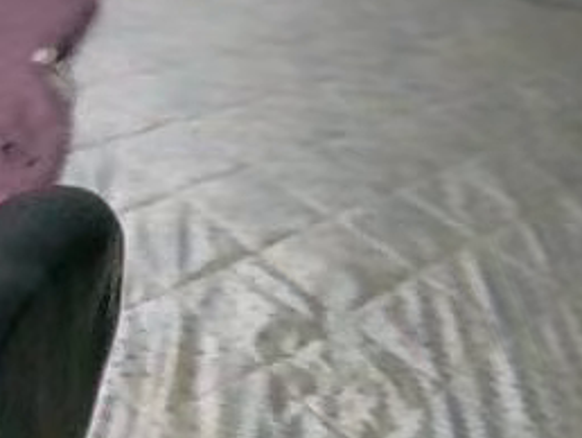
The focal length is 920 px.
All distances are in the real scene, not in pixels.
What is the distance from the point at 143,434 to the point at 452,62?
29.38 inches

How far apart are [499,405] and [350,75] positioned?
51.0cm

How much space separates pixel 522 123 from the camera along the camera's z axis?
3.530ft

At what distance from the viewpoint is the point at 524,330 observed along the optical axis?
0.753m

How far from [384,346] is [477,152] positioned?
0.356 meters

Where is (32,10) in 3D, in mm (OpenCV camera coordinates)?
(-264, -215, 950)

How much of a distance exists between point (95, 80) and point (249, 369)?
1.327 feet

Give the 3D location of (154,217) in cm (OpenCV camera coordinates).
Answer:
(-11.1, -0.2, 76.6)

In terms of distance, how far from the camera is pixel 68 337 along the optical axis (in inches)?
3.45

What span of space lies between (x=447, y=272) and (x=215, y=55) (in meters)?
0.400

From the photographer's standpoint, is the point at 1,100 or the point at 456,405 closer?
the point at 456,405

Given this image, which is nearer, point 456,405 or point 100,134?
point 456,405

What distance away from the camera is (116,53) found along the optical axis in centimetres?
98.1

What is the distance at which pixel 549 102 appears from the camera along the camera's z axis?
114.0 centimetres

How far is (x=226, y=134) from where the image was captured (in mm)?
898

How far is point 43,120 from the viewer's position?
80.9cm

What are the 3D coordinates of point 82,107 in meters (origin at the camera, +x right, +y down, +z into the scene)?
(-0.197, -0.107, 0.882)

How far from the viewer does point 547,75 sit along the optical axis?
121.5cm

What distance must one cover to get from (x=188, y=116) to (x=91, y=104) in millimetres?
93

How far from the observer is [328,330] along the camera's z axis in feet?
2.301
